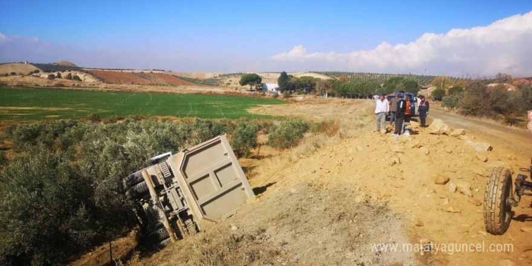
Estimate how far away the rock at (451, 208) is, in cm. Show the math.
Edge pixels: (443, 208), (460, 210)
Physical span ≈ 34.7 cm
Span in the image = √((460 - 443)² + (210 - 208)²) = 17 px
Focal length ≈ 280 px
Distance = focal length · physical span / span in the image = 280 · 34.7 / 17 = 571.5 cm
